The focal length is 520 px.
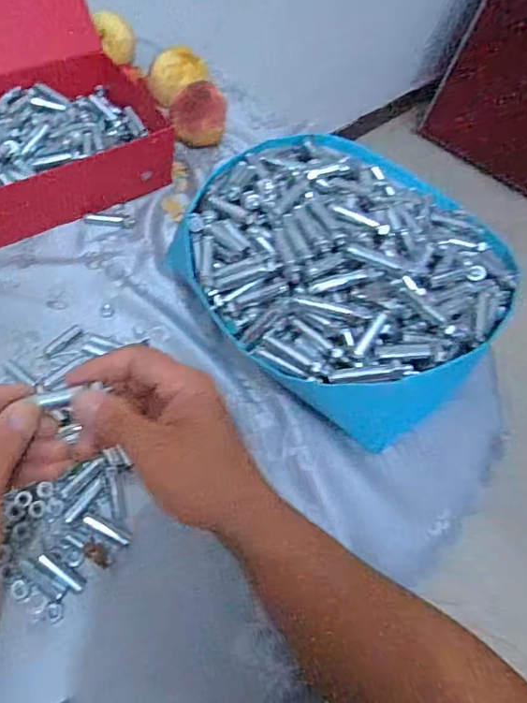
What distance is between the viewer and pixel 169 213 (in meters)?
0.568

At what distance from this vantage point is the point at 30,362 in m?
0.446

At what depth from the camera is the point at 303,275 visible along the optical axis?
1.369 ft

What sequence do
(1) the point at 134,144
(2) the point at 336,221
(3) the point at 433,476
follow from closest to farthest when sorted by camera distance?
(2) the point at 336,221, (3) the point at 433,476, (1) the point at 134,144

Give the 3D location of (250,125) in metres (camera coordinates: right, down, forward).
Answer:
(-0.023, -0.312, 0.708)

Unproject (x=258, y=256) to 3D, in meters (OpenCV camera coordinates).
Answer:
(-0.007, -0.081, 0.433)

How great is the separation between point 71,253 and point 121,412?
11.69 inches

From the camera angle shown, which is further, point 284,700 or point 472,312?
point 472,312

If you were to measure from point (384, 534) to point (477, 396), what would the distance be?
17.4cm

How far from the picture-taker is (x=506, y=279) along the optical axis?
1.589 ft

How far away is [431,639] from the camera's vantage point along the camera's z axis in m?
0.330

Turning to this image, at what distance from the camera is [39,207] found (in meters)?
0.514

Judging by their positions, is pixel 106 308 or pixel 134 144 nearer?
pixel 106 308

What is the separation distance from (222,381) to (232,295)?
0.298 ft

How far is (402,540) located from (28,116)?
555mm

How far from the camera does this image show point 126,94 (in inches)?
23.17

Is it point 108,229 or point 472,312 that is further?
point 108,229

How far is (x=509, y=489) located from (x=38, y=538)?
0.414 meters

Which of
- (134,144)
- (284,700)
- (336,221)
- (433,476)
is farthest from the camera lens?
(134,144)

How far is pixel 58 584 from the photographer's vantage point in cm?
36.2

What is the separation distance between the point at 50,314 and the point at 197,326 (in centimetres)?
14.3

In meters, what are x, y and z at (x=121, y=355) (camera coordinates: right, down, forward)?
(-0.089, 0.001, 0.311)

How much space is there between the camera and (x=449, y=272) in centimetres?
47.8
